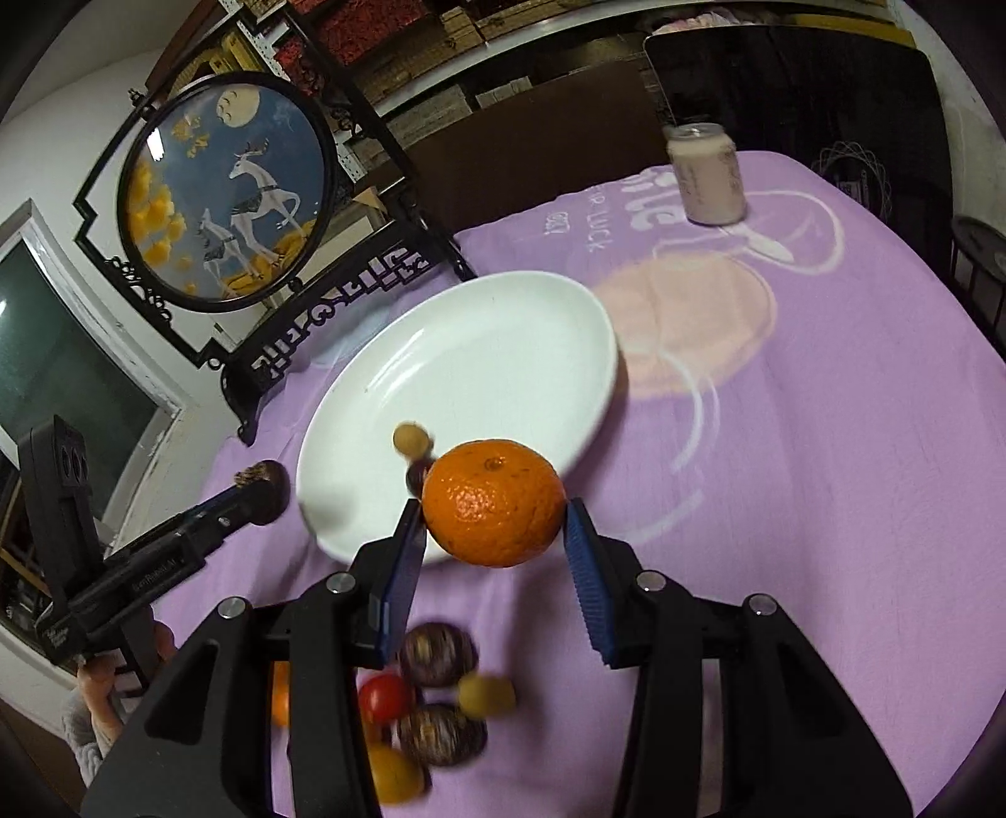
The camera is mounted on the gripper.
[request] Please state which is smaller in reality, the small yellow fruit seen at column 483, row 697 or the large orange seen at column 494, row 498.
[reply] the small yellow fruit
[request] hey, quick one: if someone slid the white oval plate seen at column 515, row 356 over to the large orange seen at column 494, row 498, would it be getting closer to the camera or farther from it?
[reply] closer
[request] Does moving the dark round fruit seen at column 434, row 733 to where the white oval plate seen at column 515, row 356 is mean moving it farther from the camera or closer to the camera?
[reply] farther
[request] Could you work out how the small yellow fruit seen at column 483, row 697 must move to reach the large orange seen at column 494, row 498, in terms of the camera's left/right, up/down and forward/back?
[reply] right: 0.5 centimeters, then up: 10.0 centimeters, then back: 2.9 centimeters
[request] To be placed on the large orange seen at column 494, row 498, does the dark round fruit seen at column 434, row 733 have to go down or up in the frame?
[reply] up
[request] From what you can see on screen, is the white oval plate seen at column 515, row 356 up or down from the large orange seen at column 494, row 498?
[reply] up
